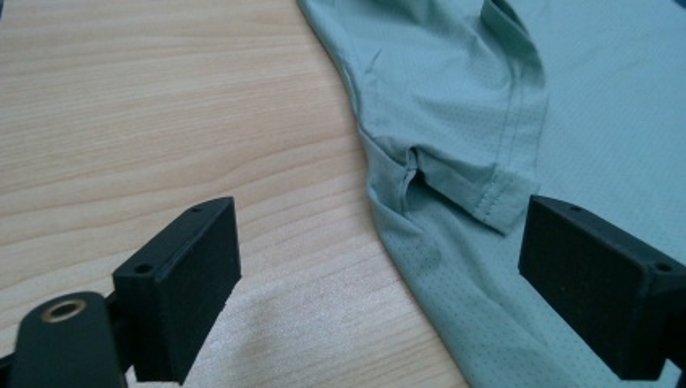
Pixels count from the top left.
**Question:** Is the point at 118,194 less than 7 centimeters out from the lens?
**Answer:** Nope

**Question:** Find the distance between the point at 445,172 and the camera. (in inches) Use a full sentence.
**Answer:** From the viewpoint of this photo, the point at 445,172 is 5.5 inches away.

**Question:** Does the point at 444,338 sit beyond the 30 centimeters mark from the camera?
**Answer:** Nope

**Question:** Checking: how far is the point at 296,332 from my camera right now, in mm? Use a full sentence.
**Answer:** Along the camera's viewing axis, the point at 296,332 is 126 millimeters out.

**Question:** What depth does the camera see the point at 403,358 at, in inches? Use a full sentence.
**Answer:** The depth of the point at 403,358 is 4.9 inches.

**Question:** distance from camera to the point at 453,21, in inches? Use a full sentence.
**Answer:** The depth of the point at 453,21 is 8.7 inches.

